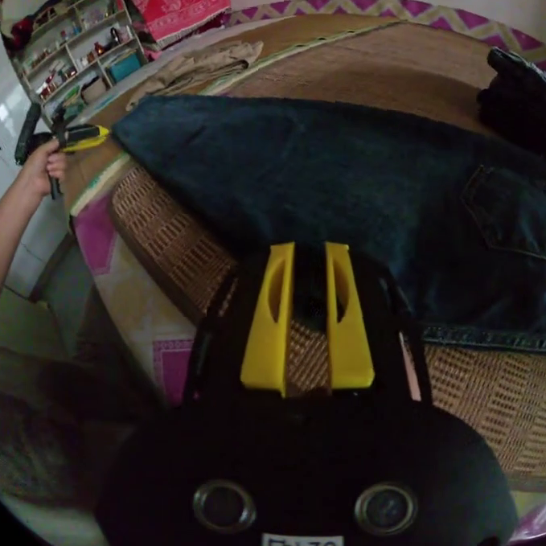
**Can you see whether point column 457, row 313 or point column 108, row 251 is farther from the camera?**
point column 108, row 251

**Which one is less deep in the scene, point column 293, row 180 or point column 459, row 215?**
point column 459, row 215

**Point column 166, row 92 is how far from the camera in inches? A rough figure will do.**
24in

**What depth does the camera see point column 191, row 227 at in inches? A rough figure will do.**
13in

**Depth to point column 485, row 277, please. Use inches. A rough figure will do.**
7in

